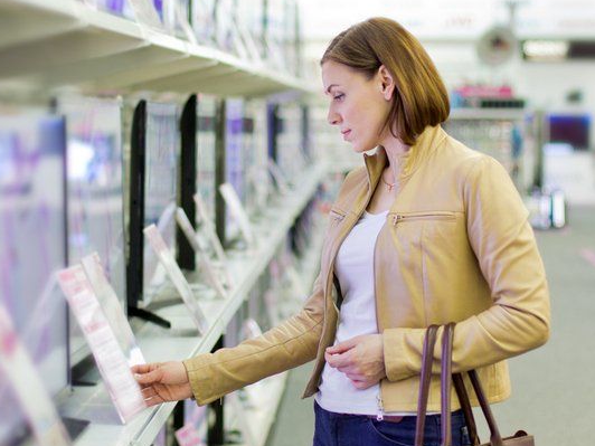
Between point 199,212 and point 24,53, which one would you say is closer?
point 24,53

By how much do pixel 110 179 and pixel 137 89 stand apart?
4.70 ft

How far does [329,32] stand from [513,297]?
40.8 ft

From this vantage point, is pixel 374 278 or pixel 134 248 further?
pixel 134 248

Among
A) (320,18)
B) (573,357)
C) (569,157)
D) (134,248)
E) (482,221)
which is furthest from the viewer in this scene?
(569,157)

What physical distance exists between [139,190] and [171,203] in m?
0.59

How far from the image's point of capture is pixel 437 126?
2.10 metres

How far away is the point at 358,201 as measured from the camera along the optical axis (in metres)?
2.12

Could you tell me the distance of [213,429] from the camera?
4.34 meters

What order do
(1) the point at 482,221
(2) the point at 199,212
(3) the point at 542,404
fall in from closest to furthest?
1. (1) the point at 482,221
2. (2) the point at 199,212
3. (3) the point at 542,404

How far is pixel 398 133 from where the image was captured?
2.06 meters

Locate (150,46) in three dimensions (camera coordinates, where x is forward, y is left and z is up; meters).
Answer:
(2.27, 0.28, 0.34)

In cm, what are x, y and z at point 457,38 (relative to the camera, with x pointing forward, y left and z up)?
(1518, -201, 232)

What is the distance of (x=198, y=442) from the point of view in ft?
11.0

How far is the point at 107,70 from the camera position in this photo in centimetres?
230

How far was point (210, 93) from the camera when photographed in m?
5.02

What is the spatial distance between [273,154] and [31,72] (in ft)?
15.7

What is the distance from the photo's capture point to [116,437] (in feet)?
5.90

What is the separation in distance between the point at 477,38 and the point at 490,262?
13.4m

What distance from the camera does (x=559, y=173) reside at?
17992 mm

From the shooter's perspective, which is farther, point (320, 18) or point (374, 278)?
point (320, 18)

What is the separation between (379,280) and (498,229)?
22 centimetres

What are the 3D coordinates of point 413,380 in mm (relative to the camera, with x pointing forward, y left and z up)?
(1978, -191, -261)
